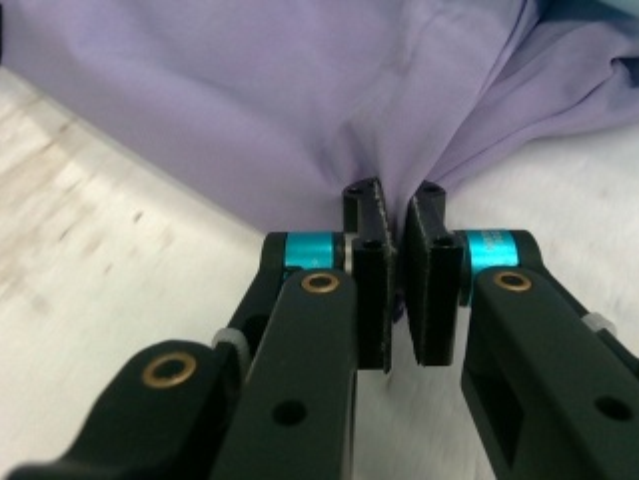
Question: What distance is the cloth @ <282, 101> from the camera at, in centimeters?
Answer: 12.4 cm

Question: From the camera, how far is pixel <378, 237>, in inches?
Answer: 3.1 in

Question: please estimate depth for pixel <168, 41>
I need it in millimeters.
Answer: 140 mm

